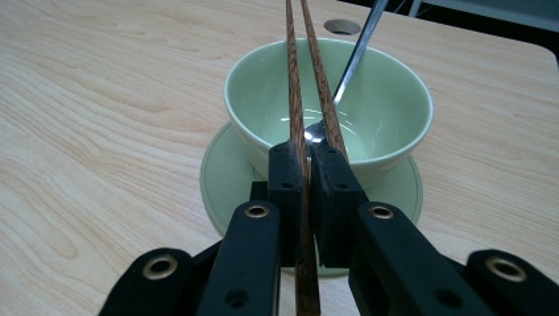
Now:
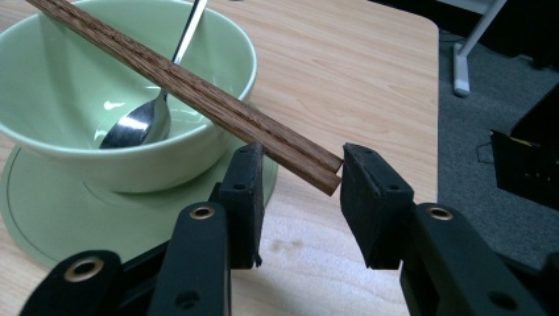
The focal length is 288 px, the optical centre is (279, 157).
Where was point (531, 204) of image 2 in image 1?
out of view
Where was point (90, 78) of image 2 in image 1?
[266, 104]
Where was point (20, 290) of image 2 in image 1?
hidden
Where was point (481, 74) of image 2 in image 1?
out of view
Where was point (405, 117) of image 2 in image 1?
[537, 145]
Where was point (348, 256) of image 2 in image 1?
hidden
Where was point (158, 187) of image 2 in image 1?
hidden
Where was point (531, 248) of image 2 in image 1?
out of view
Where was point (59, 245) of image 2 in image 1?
hidden
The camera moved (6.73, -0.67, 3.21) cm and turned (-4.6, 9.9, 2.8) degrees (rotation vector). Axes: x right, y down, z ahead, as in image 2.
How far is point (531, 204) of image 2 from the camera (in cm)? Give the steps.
Same point in image 1: out of view, so can't triangulate
Estimated depth ≈ 103.1 cm
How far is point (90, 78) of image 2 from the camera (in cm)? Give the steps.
Same point in image 1: (266, 104)
Lens distortion: small
With the camera's turn undone = (266, 104) rotated by (4.6, -9.9, -2.8) degrees = (211, 80)
Disparity in x = 211 - 90 = 121 px
Pixels from centre = 211 - 279 = -68 px
Depth = (focal length * move right - pixels from centre * move ahead) / disparity = (288 * 6.73 - (-68) * 3.21) / 121 = (1938.24 - (-218.28)) / 121 = 2156.52 / 121 = 17.8 cm
